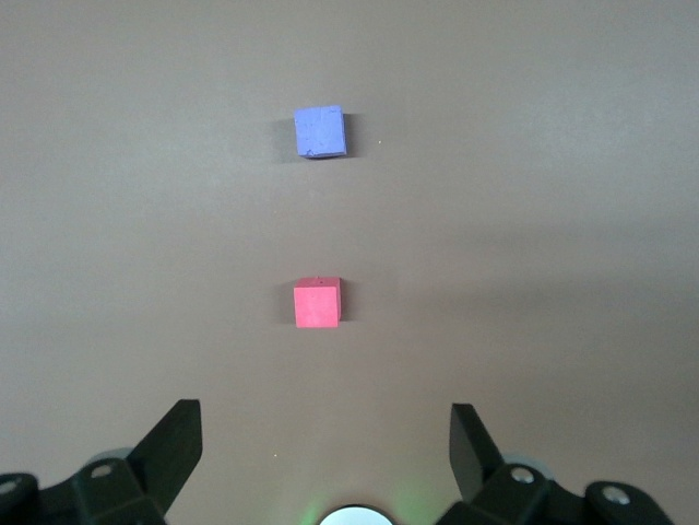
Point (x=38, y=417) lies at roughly 70.5 centimeters from the camera.
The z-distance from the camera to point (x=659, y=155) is 59.3 centimeters.
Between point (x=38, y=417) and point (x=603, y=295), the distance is 93.1 centimeters.
